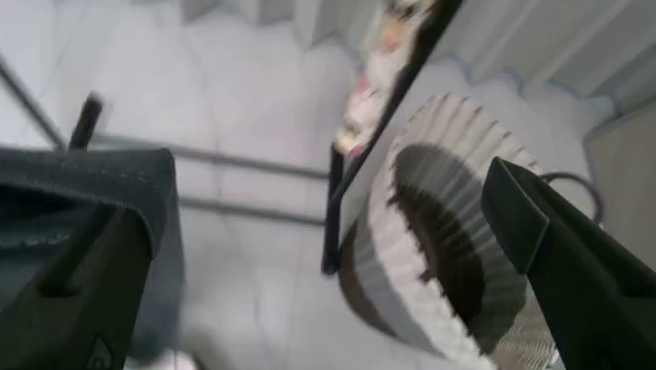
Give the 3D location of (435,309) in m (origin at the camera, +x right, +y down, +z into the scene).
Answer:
(0.168, 0.195, 0.663)

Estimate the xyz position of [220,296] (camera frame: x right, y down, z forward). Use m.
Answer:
(-0.265, 0.273, 1.001)

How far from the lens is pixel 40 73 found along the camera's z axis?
3.680 feet

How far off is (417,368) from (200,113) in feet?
2.949

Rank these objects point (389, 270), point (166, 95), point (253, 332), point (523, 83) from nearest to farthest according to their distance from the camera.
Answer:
point (389, 270)
point (253, 332)
point (166, 95)
point (523, 83)

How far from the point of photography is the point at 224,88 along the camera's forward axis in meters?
1.228

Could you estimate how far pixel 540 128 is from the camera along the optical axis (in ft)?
4.820

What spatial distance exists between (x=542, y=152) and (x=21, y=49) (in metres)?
1.681

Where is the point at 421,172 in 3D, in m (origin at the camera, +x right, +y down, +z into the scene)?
(0.223, -0.032, 1.014)

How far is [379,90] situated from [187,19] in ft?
3.474

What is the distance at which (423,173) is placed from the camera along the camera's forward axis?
1.017 meters

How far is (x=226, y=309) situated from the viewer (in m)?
0.994

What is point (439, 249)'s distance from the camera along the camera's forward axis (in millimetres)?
1083

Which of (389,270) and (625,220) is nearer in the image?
(389,270)

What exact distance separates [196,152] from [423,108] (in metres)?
0.632

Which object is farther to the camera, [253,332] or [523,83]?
[523,83]

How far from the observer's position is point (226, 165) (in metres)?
1.130

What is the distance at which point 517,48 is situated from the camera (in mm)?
1351

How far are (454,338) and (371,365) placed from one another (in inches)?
15.93

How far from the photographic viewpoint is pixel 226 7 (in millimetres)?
1327

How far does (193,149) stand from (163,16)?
1.619 feet

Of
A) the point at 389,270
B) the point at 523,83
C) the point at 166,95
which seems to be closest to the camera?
the point at 389,270

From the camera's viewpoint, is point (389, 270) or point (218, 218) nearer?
point (389, 270)
